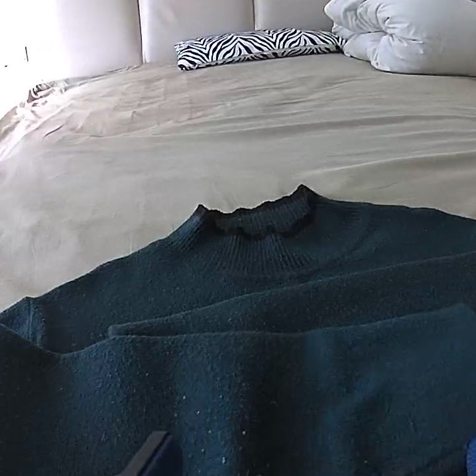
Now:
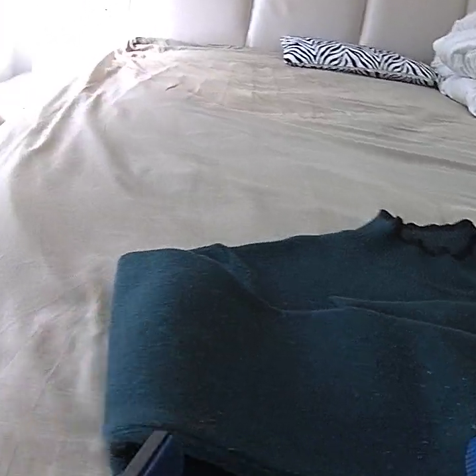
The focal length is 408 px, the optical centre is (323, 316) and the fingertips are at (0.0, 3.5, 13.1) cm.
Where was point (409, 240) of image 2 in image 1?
[228, 230]
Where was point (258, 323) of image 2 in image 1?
[33, 377]
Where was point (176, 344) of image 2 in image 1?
out of view
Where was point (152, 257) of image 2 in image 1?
out of view
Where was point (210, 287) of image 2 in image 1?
out of view
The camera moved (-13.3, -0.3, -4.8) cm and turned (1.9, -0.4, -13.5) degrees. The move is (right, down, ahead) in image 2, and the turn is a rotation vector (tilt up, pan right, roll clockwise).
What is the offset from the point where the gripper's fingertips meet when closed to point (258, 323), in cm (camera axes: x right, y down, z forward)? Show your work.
In image 1: (33, 377)
Lens distortion: too large to triangulate
Depth by eye ≈ 22.9 cm
Right of the camera = (x - centre x) · depth / focal length = (258 - 323) · 22.9 / 408 = -3.6 cm
Down from the camera = (y - centre y) · depth / focal length = (323 - 316) · 22.9 / 408 = 0.4 cm
Offset = (right, down, depth) - fingertips = (-3.6, 0.4, 22.9) - (0.0, 3.5, 13.1) = (-3.6, -3.1, 9.8) cm
Between the fingers? no
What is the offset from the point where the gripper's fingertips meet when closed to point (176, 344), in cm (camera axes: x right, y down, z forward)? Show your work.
In image 1: out of view, so can't triangulate
Depth by eye ≈ 18.4 cm
Right of the camera ≈ -6.9 cm
Down from the camera ≈ 1.3 cm
Offset = (right, down, depth) - fingertips = (-6.9, 1.3, 18.4) - (0.0, 3.5, 13.1) = (-6.9, -2.2, 5.3) cm
Between the fingers? no
